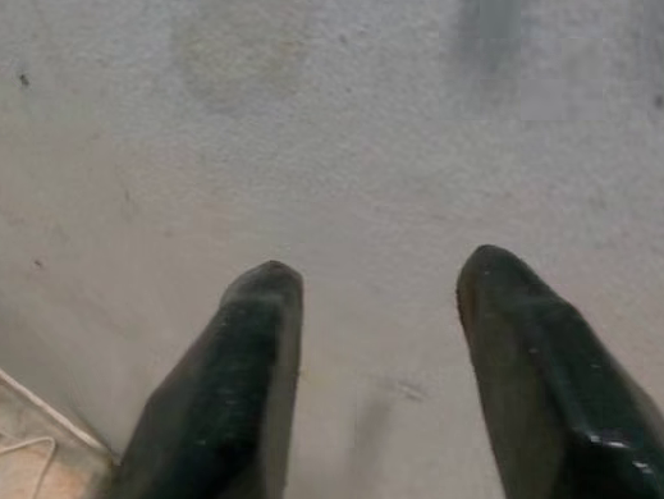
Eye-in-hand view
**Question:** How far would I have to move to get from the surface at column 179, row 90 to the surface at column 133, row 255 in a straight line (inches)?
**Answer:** Best guess: 6.5 inches.

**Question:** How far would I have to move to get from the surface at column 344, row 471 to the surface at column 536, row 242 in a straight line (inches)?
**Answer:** Best guess: 9.8 inches.

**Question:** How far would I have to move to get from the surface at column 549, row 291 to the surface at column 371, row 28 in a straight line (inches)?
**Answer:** Best guess: 4.1 inches.

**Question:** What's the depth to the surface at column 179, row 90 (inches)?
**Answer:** Roughly 8.8 inches.

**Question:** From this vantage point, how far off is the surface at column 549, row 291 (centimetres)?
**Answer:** Looks like 8.0 centimetres.

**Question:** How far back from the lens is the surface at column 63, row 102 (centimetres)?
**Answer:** 28.9 centimetres from the camera.

